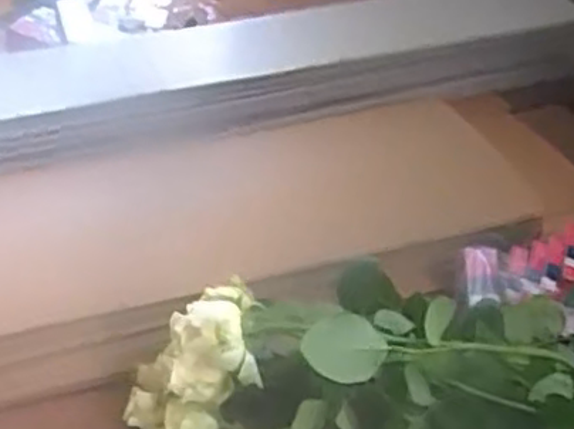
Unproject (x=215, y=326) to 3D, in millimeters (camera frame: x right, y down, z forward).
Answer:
(-53, 82, 639)

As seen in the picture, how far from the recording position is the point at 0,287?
2.671 ft

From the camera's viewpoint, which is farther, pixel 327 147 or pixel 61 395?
pixel 327 147

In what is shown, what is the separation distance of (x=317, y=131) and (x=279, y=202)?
0.11 meters

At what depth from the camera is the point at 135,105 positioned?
90.3cm

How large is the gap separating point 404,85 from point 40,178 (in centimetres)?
44.5

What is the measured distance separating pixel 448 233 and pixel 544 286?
4.25 inches

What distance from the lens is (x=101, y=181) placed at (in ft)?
2.87

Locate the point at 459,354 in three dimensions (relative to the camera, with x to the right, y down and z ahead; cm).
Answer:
(13.1, 10.6, 66.9)

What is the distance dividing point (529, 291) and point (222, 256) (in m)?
0.29

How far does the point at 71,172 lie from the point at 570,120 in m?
0.63

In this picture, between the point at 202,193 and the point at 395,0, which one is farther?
the point at 395,0

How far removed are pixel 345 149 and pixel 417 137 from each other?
0.269ft

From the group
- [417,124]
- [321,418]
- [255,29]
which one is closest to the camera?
[321,418]

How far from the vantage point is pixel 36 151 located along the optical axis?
864mm

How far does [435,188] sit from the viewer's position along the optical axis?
893 millimetres

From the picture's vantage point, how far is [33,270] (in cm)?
83.1

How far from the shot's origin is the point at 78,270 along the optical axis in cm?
84.1

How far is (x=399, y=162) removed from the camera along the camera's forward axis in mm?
915

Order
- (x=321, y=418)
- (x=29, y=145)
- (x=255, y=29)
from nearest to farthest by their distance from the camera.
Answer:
1. (x=321, y=418)
2. (x=29, y=145)
3. (x=255, y=29)

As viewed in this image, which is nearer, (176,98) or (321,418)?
(321,418)

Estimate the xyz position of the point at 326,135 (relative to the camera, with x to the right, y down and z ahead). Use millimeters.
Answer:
(41, -83, 931)

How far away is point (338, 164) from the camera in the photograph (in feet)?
2.97
